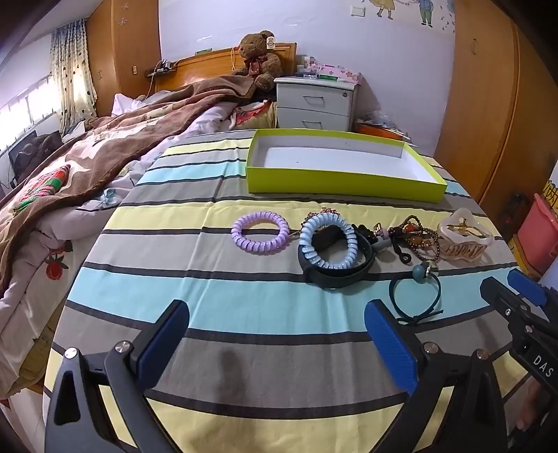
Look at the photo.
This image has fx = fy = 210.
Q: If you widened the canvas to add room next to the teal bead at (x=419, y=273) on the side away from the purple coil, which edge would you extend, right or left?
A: right
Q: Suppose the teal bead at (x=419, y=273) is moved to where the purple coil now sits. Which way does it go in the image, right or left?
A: left
